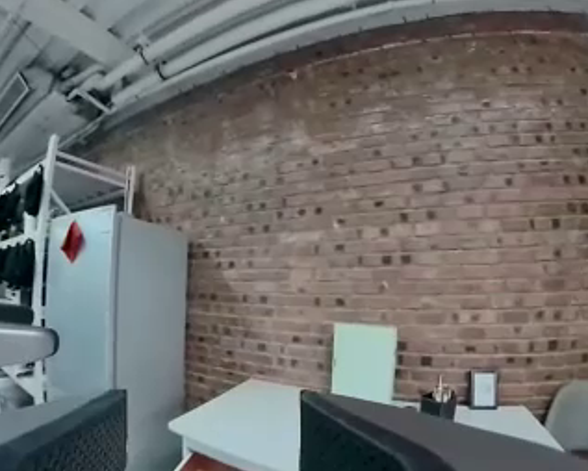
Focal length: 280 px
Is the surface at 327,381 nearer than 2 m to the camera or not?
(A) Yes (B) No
(A) Yes
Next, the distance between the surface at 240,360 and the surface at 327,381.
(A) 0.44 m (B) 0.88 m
(A) 0.44 m
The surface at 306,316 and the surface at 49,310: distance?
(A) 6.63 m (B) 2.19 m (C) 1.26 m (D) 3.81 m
(C) 1.26 m
